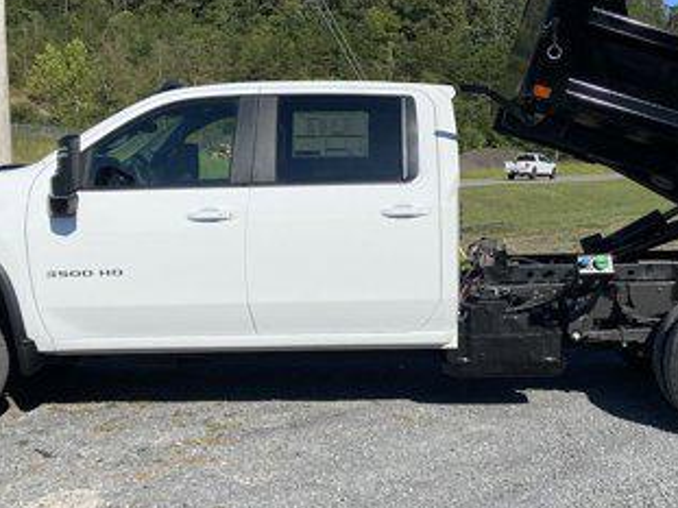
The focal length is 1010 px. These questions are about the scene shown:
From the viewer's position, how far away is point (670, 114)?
18.0 ft

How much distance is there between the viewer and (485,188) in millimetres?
41764

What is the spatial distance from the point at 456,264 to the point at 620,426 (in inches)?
54.0

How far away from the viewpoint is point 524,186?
44541 mm

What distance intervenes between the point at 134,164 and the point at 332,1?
44537mm

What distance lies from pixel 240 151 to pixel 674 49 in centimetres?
249

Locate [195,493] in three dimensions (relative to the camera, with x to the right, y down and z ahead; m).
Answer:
(-0.68, 1.15, 4.96)

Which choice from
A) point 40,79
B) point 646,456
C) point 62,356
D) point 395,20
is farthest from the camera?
point 40,79

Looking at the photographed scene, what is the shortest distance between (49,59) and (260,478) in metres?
68.5

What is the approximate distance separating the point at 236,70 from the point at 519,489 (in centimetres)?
6148

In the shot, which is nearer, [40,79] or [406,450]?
[406,450]

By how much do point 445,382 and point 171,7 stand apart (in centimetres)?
7231

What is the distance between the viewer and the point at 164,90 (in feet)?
19.8

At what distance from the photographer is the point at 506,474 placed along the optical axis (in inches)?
201

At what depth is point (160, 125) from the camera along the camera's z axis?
5.95 metres

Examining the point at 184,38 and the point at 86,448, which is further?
the point at 184,38

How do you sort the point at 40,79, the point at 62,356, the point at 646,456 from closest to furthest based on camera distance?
the point at 646,456, the point at 62,356, the point at 40,79

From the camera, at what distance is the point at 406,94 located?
5.93m

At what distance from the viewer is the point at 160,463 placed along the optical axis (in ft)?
17.8

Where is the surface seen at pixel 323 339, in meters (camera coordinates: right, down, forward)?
(-0.08, 0.49, 5.85)

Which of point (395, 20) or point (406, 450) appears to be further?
point (395, 20)

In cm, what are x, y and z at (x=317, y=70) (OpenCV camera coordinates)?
(-136, -1172, 6482)

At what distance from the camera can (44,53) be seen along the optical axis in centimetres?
7221
